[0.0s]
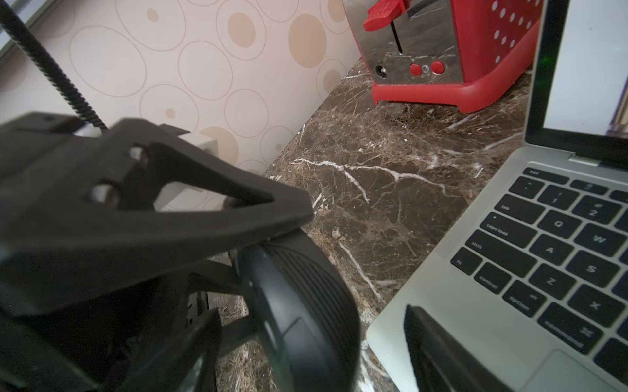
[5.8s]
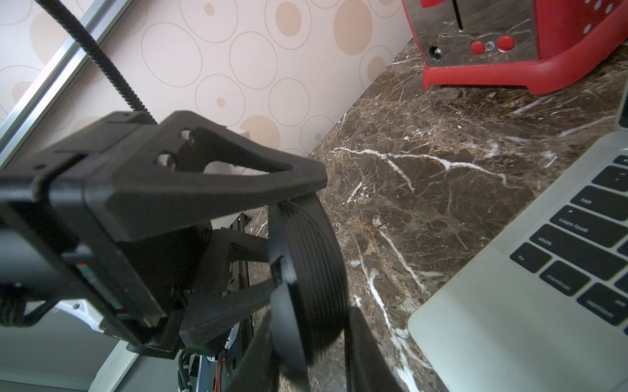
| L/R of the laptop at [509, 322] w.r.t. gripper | right |
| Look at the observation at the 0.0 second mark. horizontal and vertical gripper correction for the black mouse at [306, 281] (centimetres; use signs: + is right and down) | -0.3, -3.1 |
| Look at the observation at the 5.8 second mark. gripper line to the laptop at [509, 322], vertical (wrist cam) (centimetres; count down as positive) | +5.0 |
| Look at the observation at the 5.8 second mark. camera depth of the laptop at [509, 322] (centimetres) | 14.7 |
